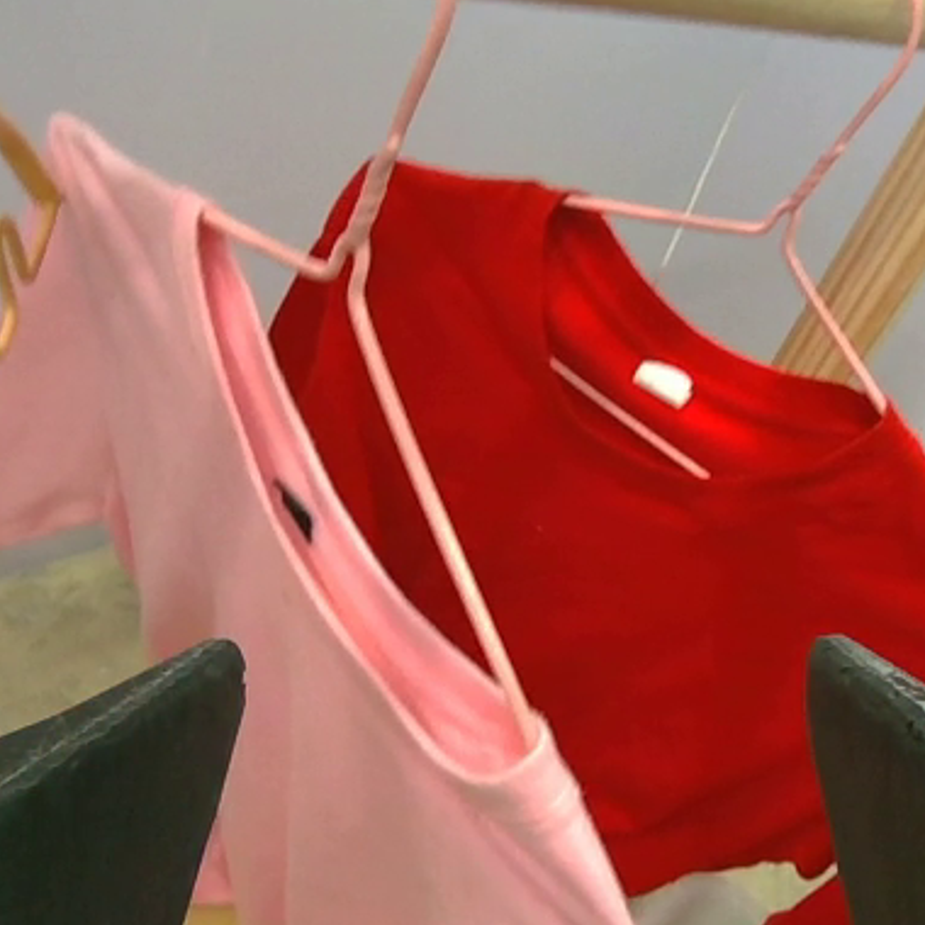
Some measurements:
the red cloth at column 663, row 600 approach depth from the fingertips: 21.6 cm.
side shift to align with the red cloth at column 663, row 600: 5.6 cm right.
